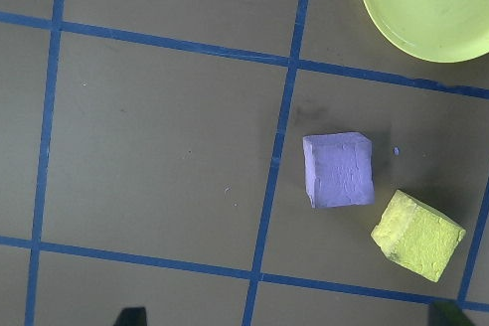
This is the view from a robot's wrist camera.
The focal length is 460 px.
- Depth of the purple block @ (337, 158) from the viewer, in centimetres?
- Roughly 43 centimetres
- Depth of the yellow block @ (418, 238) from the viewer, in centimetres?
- Roughly 45 centimetres
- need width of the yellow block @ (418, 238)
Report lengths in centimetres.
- Roughly 8 centimetres
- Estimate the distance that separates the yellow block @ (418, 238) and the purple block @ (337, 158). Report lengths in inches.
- Roughly 4 inches
